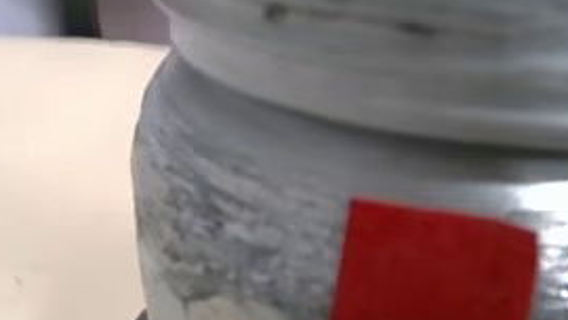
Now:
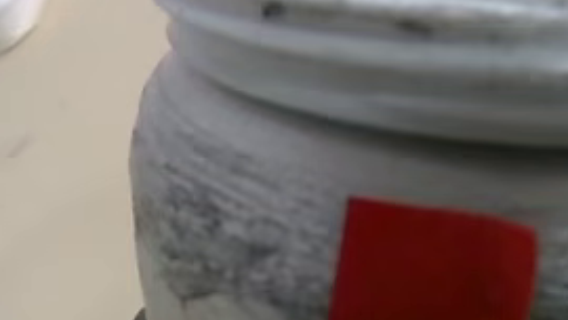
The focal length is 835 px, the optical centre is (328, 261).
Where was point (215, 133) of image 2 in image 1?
moved
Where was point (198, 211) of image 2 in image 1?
moved
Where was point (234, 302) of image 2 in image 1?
moved
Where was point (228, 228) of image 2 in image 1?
moved
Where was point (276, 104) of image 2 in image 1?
moved
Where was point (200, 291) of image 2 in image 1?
moved
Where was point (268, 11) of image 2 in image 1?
moved
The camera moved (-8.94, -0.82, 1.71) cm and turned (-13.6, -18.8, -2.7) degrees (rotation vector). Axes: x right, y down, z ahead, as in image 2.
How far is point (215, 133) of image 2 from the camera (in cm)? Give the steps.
Same point in image 1: it moved, so can't triangulate
Estimated depth ≈ 5.6 cm
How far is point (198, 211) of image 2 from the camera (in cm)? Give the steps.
Same point in image 1: it moved, so can't triangulate
Estimated depth ≈ 5.6 cm
